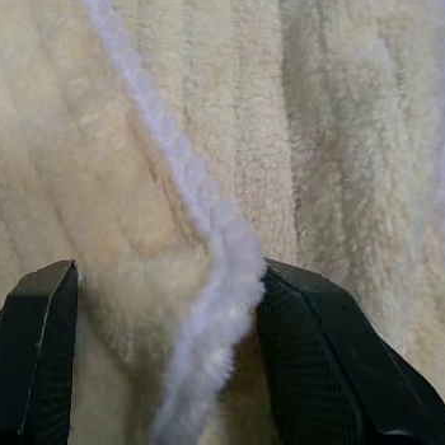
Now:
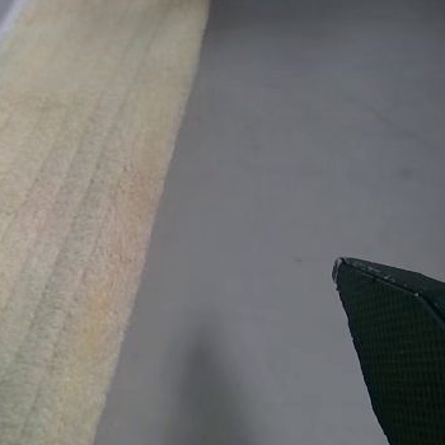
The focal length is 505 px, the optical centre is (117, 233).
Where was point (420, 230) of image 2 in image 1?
out of view
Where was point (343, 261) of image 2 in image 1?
on the gripper
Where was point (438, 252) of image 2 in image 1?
out of view
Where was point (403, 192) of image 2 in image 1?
out of view
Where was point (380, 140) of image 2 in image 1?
out of view
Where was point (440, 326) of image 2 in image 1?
on the gripper
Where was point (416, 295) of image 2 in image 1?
on the gripper
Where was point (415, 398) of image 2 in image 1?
on the gripper
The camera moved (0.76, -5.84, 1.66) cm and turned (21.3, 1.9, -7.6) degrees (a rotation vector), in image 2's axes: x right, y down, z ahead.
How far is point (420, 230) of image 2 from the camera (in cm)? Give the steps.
In image 1: out of view, so can't triangulate
Estimated depth ≈ 16.7 cm
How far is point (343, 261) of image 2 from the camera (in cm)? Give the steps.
In image 1: it moves with the camera, so can't triangulate
Estimated depth ≈ 9.7 cm
